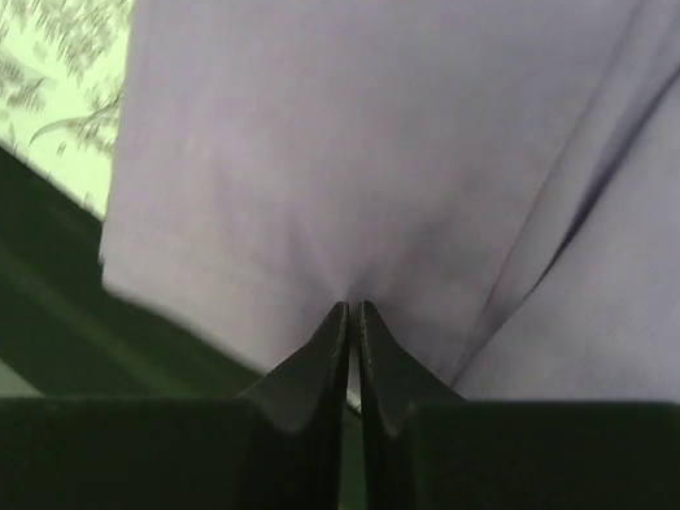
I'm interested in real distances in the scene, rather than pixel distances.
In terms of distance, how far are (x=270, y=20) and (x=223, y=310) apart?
96 mm

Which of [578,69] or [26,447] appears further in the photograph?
[578,69]

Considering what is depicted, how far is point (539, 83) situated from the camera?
4.55 inches

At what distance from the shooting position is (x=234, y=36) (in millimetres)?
143

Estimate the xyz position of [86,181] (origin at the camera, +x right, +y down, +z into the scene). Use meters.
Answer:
(-0.095, -0.028, 0.192)

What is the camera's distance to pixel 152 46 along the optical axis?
15.6 cm

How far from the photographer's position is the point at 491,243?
0.438 feet

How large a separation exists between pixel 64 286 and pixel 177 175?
93 mm

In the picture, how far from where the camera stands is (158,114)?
0.538 feet

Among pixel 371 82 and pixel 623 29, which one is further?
pixel 371 82

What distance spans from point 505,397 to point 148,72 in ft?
0.48

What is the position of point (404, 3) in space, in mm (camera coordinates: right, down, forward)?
(16, -61, 121)

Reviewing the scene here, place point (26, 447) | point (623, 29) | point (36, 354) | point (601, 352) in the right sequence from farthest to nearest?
point (36, 354)
point (601, 352)
point (623, 29)
point (26, 447)

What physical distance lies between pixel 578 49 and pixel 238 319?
131 mm

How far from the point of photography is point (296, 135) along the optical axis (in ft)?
0.48

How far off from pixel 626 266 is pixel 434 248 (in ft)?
0.16

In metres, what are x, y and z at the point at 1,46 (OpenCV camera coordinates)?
(-0.122, -0.075, 0.185)

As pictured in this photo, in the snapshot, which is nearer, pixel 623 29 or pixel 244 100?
pixel 623 29

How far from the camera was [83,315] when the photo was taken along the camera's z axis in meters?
0.23

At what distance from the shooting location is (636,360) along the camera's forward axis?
0.416ft

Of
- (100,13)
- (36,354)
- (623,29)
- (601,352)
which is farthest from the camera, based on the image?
(36,354)

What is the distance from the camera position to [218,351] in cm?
19.6
